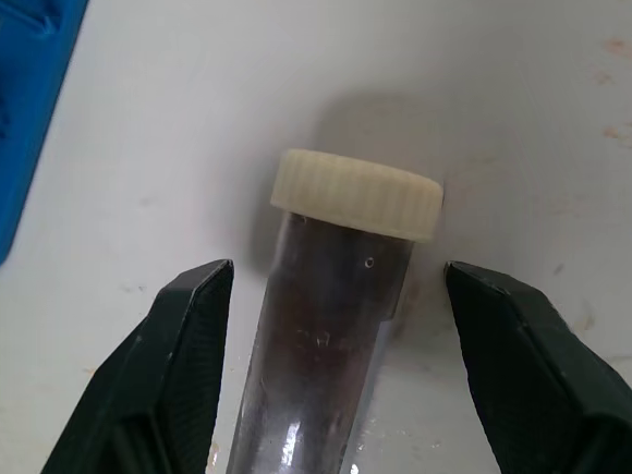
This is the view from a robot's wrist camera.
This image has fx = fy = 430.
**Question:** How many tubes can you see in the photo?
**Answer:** Just one

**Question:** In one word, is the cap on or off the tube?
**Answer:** On

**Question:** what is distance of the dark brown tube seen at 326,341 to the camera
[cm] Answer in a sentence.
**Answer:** The range from the camera to the dark brown tube seen at 326,341 is 8.9 centimetres.

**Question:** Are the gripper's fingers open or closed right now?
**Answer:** Open

